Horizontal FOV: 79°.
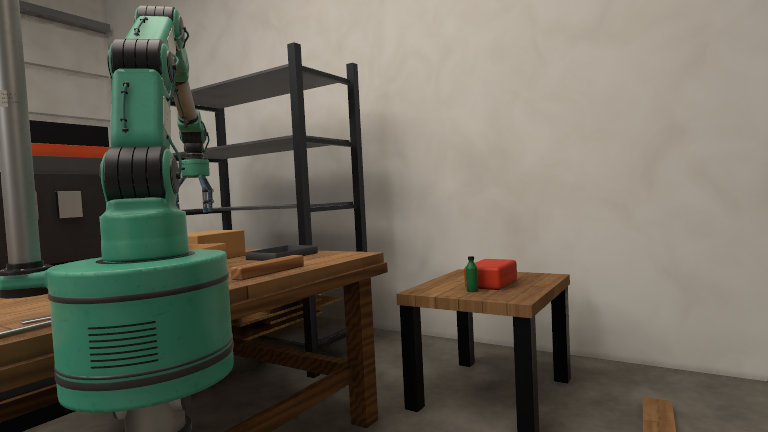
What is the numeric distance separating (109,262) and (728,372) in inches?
124.75

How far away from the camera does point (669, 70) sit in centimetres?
274.6

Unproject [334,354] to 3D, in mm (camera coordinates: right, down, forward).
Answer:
(-359, 1005, 3407)

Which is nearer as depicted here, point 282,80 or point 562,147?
point 562,147

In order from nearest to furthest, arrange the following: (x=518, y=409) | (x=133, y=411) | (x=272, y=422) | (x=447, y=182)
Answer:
(x=133, y=411)
(x=272, y=422)
(x=518, y=409)
(x=447, y=182)

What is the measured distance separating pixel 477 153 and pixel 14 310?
2.790m

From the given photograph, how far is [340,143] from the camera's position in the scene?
3292mm

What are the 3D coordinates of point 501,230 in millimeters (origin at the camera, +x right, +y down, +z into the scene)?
(840, 104, 3358)

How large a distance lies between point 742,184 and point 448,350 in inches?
80.70

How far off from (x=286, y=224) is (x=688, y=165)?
3258mm

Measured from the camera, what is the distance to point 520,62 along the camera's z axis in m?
3.208

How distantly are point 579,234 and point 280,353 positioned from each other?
201.8 cm

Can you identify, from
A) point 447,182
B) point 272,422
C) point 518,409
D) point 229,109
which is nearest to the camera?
point 272,422

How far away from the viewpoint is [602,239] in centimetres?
300.2

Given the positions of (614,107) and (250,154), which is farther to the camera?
(250,154)

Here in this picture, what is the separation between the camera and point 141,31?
1155 mm

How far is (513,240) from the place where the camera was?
10.879 ft

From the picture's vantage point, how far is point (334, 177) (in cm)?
415.0

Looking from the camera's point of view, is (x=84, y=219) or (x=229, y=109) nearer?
(x=84, y=219)

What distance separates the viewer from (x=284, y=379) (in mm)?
2982

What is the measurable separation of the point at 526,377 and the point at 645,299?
126.0 centimetres

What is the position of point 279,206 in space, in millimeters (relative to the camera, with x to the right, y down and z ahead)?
(-691, -63, 3107)

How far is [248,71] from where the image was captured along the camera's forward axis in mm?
4649
